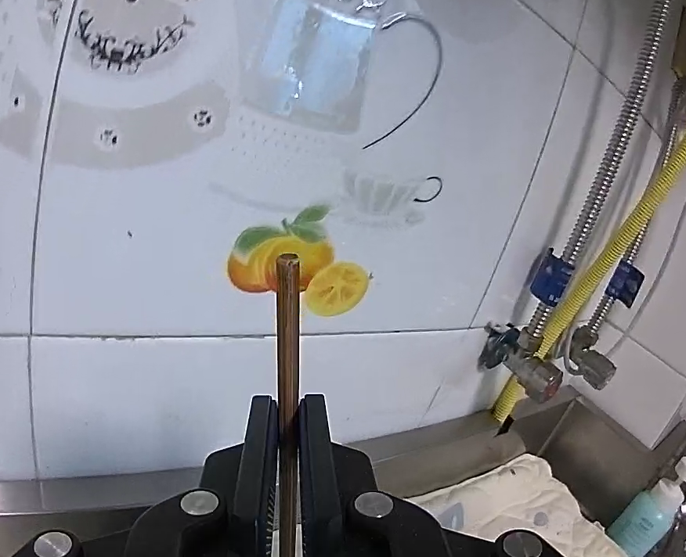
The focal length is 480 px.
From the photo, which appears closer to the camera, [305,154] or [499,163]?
[305,154]

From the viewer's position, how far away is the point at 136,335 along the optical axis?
0.235 m

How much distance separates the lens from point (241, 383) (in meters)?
0.292

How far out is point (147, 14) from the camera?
16.5cm

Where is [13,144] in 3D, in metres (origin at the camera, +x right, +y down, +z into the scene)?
(-0.134, -0.056, 0.159)

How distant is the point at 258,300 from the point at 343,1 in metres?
0.168

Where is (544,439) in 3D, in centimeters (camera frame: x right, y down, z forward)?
(29.3, 22.6, 62.1)

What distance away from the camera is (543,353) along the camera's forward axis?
478 mm

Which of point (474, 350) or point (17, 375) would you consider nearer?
point (17, 375)

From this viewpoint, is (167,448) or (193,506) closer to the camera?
(193,506)

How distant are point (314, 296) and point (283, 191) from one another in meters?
0.074

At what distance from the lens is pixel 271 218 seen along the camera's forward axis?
0.247 metres

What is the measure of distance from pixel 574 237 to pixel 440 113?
0.590 ft

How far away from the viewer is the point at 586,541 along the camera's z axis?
0.468 m

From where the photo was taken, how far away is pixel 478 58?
10.73 inches

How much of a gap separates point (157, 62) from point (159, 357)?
0.508 ft

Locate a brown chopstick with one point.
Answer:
[287, 334]

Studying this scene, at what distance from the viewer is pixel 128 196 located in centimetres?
20.0
